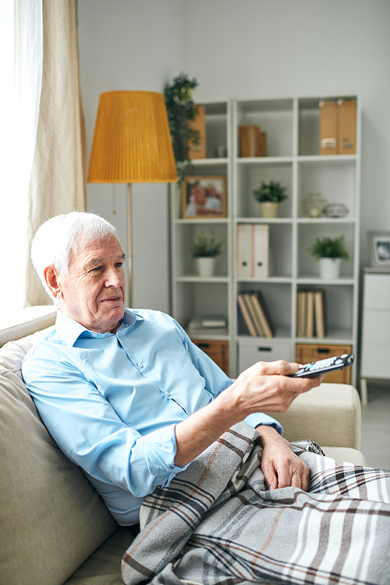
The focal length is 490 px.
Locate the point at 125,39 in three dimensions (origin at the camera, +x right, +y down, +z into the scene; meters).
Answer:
(-0.35, -1.27, 2.47)

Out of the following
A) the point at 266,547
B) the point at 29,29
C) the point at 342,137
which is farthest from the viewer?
the point at 342,137

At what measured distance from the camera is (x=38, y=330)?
1404 millimetres

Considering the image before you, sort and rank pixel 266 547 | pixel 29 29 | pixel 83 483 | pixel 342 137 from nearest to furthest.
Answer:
pixel 266 547, pixel 83 483, pixel 29 29, pixel 342 137

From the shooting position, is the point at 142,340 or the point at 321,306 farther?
the point at 321,306

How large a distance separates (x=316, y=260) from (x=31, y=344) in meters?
2.50

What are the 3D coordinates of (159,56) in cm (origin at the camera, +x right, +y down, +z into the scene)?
(-21, -140, 294)

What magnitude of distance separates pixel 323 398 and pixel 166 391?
615mm

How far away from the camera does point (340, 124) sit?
2.96 metres

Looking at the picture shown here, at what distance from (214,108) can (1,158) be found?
6.44 ft

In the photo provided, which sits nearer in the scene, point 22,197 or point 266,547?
point 266,547

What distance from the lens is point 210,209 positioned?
323cm

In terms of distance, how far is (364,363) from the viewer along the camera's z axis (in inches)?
120

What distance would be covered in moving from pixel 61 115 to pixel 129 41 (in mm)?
1019

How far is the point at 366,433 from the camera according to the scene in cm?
266

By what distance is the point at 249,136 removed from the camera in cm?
312

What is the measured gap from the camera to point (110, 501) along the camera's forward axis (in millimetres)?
1073

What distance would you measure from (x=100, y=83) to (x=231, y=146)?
108 cm

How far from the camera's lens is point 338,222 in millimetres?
3279

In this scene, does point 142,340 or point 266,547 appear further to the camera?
point 142,340

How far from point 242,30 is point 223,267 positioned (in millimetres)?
1627

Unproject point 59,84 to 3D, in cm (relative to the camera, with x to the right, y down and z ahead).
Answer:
(-48, -73, 174)

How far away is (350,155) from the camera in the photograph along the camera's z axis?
9.66ft
